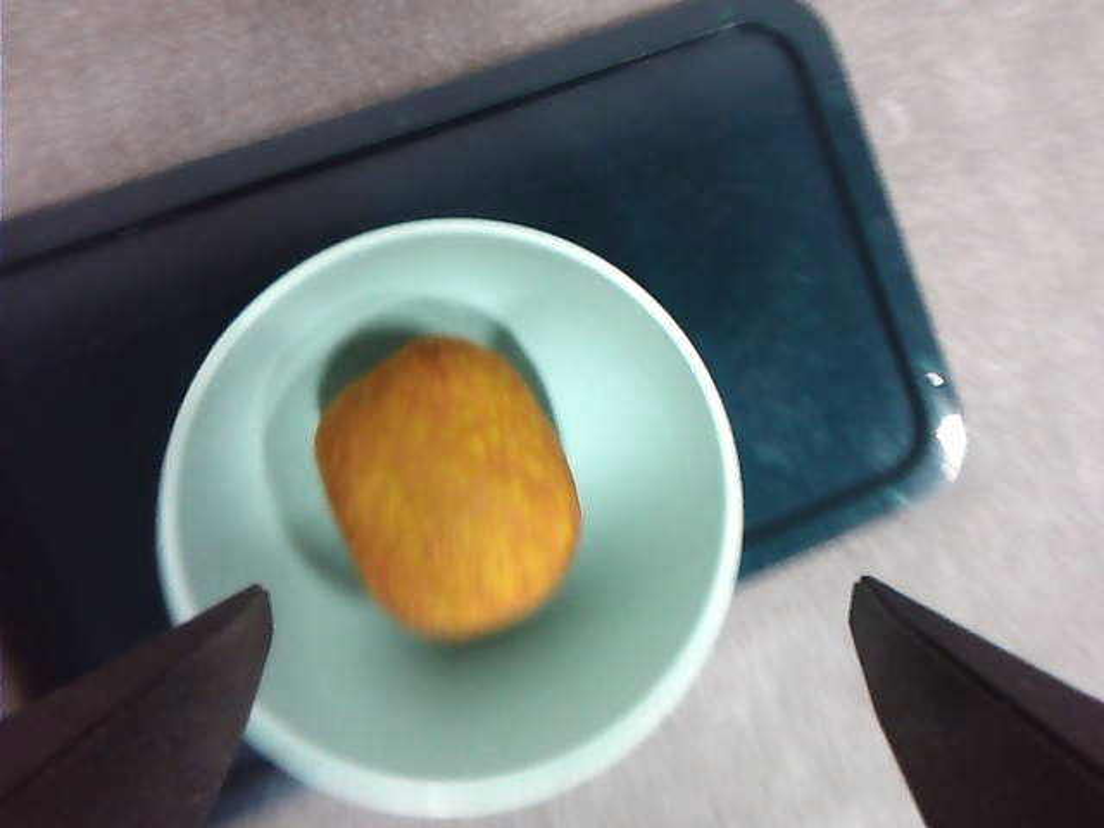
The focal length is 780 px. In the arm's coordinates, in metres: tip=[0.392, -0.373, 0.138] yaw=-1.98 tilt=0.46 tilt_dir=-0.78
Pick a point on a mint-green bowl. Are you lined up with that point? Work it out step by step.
Mint-green bowl: pixel (664, 388)
Going straight down, the gripper lands at: (525, 560)
Error right in the picture: about 0.034 m
Error up in the picture: about 0.041 m
Picture right, in the arm's axes = (cos(yaw), sin(yaw)) = (cos(-1.98), sin(-1.98)) = (-0.398, -0.917)
Picture up, in the arm's axes = (-sin(yaw), cos(yaw)) = (0.917, -0.398)
Move = error right * picture right + error up * picture up = 0.034 * (-0.398, -0.917) + 0.041 * (0.917, -0.398) = (0.024, -0.047) m
Goal = tip + move = (0.392, -0.373) + (0.024, -0.047) = (0.416, -0.420) m
Distance to move = sqrt(0.024^2 + (-0.047)^2) = 0.053 m
Lined up (within 0.02 m)? 0.053 >= 0.02, so no
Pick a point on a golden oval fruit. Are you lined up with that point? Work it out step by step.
Golden oval fruit: pixel (449, 487)
Going straight down, the gripper lands at: (525, 560)
Error right in the picture: about -0.017 m
Error up in the picture: about 0.018 m
Picture right, in the arm's axes = (cos(yaw), sin(yaw)) = (cos(-1.98), sin(-1.98)) = (-0.398, -0.917)
Picture up, in the arm's axes = (-sin(yaw), cos(yaw)) = (0.917, -0.398)
Move = error right * picture right + error up * picture up = -0.017 * (-0.398, -0.917) + 0.018 * (0.917, -0.398) = (0.023, 0.008) m
Goal = tip + move = (0.392, -0.373) + (0.023, 0.008) = (0.415, -0.365) m
Distance to move = sqrt(0.023^2 + 0.008^2) = 0.024 m
Lined up (within 0.02 m)? 0.024 >= 0.02, so no
